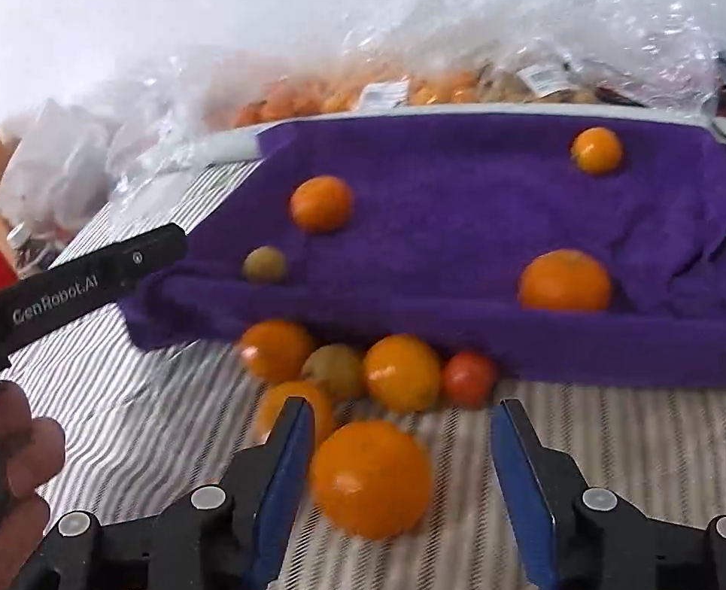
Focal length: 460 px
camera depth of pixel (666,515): 0.13 metres
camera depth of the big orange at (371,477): 0.14 metres
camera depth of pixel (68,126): 0.51 metres
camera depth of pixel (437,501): 0.16 metres
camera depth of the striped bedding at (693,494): 0.13 metres
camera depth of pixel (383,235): 0.29 metres
